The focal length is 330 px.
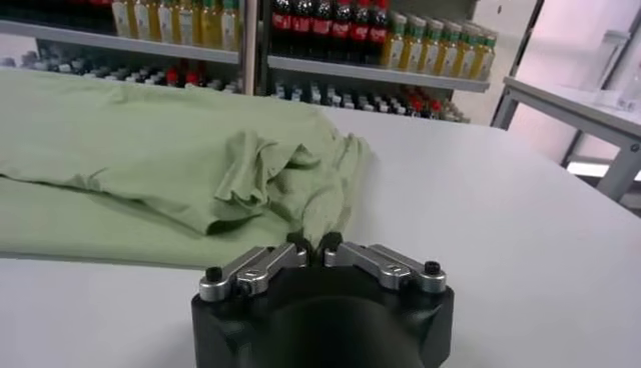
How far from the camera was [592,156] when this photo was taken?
2.313 m

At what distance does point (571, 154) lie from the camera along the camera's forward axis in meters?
2.291

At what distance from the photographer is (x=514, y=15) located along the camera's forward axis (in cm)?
122.7

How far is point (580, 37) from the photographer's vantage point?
1886mm

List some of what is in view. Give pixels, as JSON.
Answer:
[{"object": "shirt", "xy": [150, 150]}]

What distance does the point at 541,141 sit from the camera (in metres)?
2.263

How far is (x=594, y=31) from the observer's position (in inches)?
73.68
